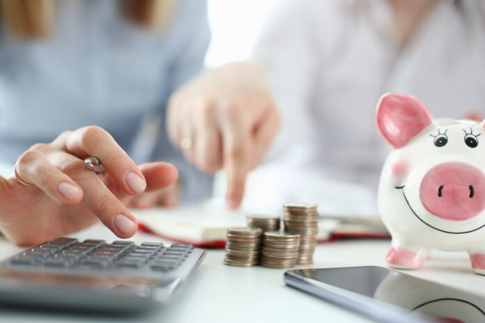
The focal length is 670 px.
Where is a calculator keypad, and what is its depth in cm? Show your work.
Position in the image: (102, 255)
Edges: (10, 258), (187, 255)
Apparent span = sqrt((187 - 10)^2 + (258 - 255)^2) = 177 px
Actual span ≈ 10.0 cm
Depth = focal length * actual span / apparent span = 670 * 10.0 / 177 = 37.9 cm
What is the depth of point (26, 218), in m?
0.45
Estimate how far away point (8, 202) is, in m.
0.43
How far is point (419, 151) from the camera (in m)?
0.42
